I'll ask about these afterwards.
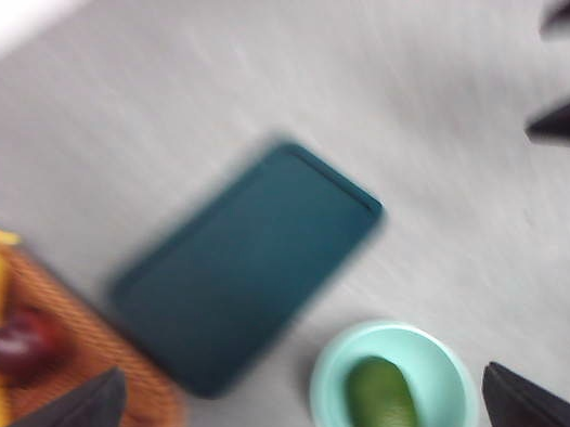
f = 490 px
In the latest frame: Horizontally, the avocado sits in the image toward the right.
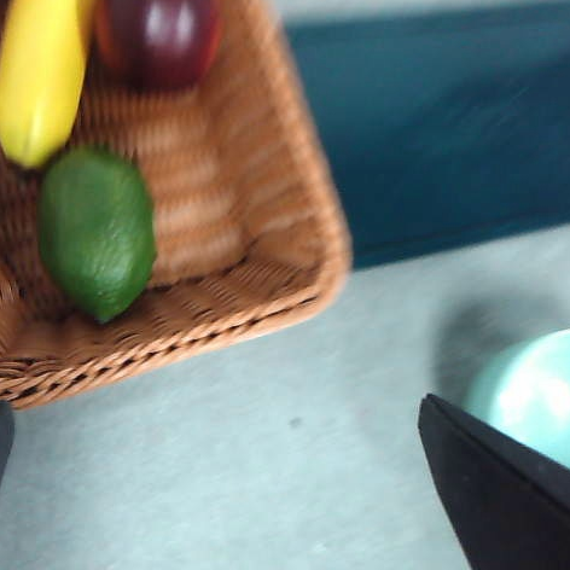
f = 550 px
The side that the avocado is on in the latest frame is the left.
